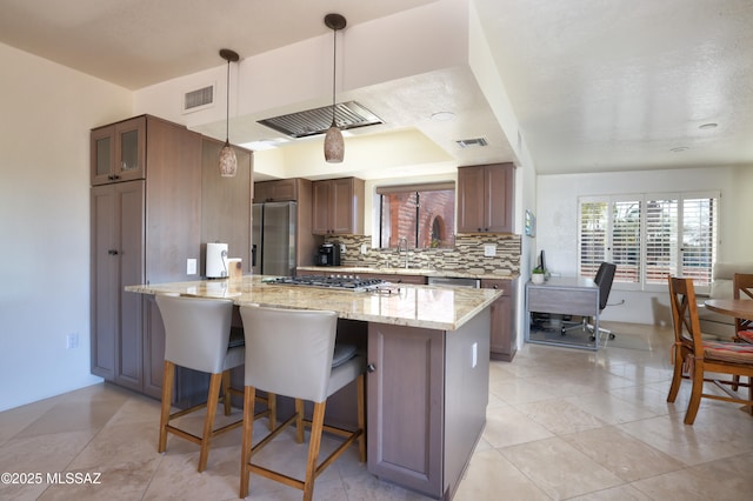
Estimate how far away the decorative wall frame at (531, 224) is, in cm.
467.2
